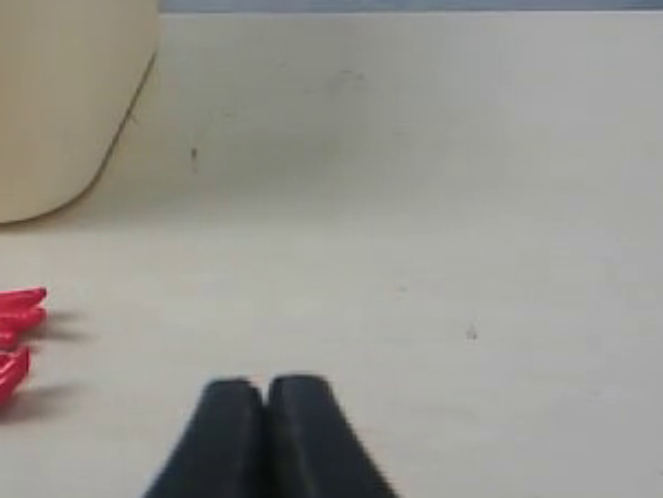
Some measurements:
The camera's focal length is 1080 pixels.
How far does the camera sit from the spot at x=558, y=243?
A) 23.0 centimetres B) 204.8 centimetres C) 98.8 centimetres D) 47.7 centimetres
D
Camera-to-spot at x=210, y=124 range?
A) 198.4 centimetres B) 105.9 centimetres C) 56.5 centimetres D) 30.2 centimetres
C
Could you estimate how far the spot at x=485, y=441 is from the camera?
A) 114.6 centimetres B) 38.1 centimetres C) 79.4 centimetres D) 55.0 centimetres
B
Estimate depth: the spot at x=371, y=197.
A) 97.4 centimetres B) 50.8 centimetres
B
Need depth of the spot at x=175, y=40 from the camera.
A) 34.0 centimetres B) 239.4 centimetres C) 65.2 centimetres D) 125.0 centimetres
C
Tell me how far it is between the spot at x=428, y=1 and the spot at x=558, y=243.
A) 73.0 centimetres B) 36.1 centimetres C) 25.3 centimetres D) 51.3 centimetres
B
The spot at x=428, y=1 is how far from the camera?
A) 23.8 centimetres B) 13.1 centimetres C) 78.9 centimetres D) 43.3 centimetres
C
